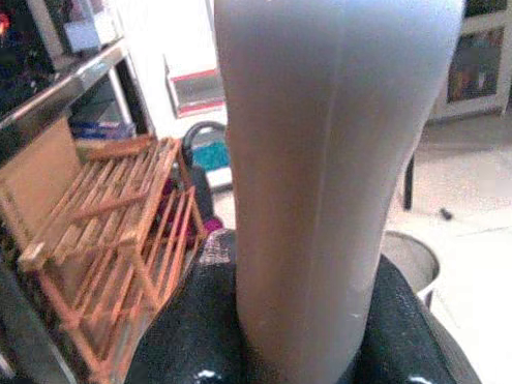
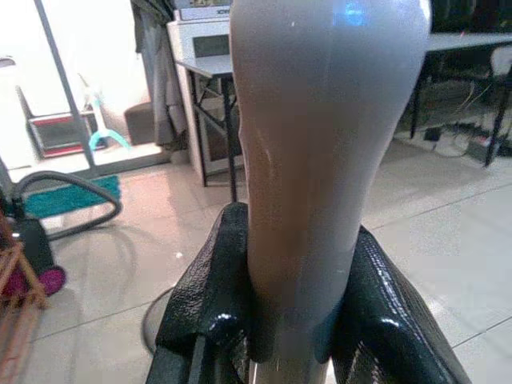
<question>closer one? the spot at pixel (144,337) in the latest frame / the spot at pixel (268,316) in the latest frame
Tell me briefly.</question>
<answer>The spot at pixel (268,316) in the latest frame.</answer>
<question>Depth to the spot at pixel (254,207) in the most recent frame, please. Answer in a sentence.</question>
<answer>It's 5.7 centimetres away.</answer>
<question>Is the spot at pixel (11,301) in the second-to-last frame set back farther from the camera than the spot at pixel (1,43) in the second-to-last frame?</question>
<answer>Nope.</answer>
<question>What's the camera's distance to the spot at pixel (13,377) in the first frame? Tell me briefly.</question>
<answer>96.9 centimetres, roughly.</answer>
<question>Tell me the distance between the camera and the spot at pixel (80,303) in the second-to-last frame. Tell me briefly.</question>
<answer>94.1 centimetres.</answer>
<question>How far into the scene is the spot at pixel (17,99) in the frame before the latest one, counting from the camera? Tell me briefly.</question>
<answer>Roughly 95.3 centimetres from the viewpoint.</answer>
